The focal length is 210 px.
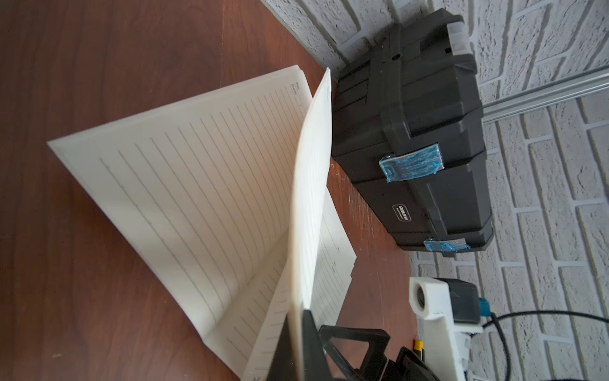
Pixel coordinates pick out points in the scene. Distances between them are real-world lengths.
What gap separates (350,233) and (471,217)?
0.209 m

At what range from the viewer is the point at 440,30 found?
10.67 inches

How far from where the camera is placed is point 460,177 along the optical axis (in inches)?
11.24

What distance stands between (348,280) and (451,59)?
0.928ft

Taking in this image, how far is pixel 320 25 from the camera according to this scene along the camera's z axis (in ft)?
1.066

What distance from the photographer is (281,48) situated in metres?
0.271

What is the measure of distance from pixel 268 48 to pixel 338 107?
0.423ft

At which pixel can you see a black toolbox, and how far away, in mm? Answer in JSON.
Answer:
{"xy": [412, 148], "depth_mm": 259}

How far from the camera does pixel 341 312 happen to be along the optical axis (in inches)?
11.51

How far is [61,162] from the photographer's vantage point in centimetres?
11.1

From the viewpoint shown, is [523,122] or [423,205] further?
[523,122]

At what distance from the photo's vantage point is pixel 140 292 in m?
0.128

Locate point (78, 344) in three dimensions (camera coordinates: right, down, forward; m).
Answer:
(-0.111, 0.070, 0.107)

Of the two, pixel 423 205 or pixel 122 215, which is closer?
pixel 122 215

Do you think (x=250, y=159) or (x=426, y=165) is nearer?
(x=250, y=159)

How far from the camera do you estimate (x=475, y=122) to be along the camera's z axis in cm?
23.8

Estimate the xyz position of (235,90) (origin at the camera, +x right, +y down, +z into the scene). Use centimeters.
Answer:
(-6.1, -9.3, 20.2)

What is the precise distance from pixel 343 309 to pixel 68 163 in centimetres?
30.7
